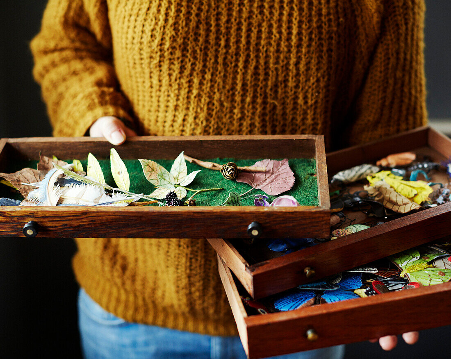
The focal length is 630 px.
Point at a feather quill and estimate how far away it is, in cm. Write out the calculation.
Position in the image: (93, 197)
Edge pixels: (62, 194), (140, 198)
Span in pixels = √((140 - 62)² + (198 - 194)²) = 78 px
True span ≈ 8.8 cm
Depth = focal length · true span / span in pixels = 630 · 8.8 / 78 = 71.1 cm
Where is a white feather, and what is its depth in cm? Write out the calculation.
Position in the image: (46, 189)
Edge pixels: (37, 203), (59, 170)
Span in pixels = √((59 - 37)² + (203 - 170)²) = 40 px
True span ≈ 4.5 cm
Depth = focal length · true span / span in pixels = 630 · 4.5 / 40 = 70.9 cm
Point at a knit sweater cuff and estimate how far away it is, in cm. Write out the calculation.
Position in the image: (89, 112)
Edge pixels: (53, 127), (119, 100)
Span in pixels = √((119 - 53)² + (127 - 100)²) = 71 px
True span ≈ 10.1 cm
Depth = focal length · true span / span in pixels = 630 · 10.1 / 71 = 89.6 cm
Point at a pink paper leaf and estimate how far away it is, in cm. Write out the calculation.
Position in the image: (270, 177)
Edge pixels: (235, 178), (294, 176)
Span in pixels = √((294 - 235)² + (178 - 176)²) = 59 px
True span ≈ 6.9 cm
Depth = focal length · true span / span in pixels = 630 · 6.9 / 59 = 73.7 cm
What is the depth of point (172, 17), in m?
0.815
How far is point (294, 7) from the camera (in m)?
0.818
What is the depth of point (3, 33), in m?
1.205
